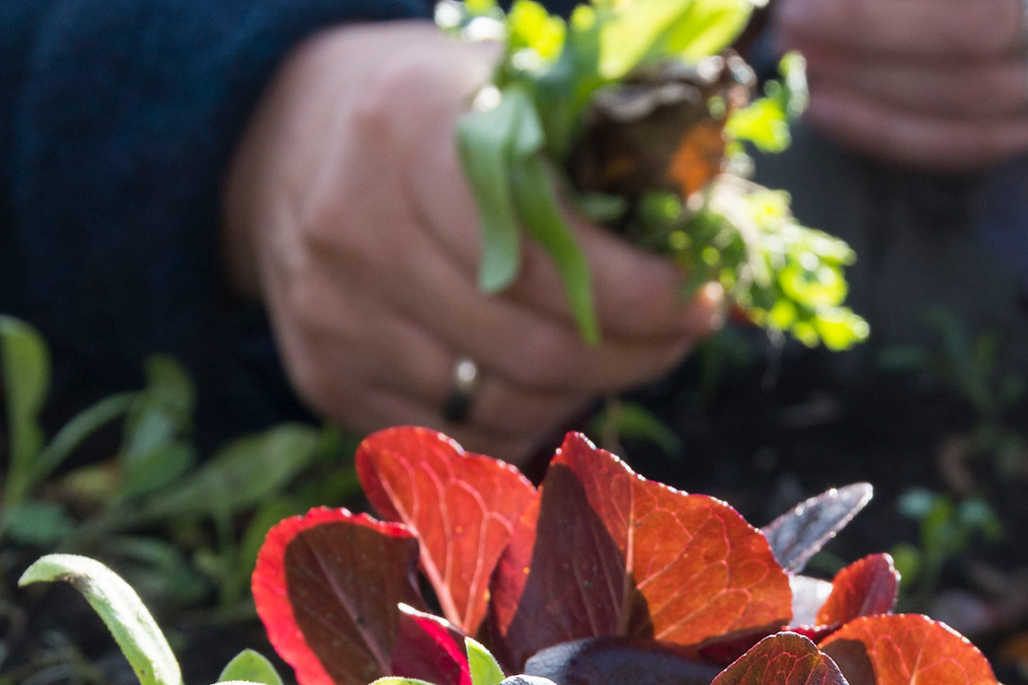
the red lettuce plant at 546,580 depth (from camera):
59.8 cm
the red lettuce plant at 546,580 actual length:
15.8 cm
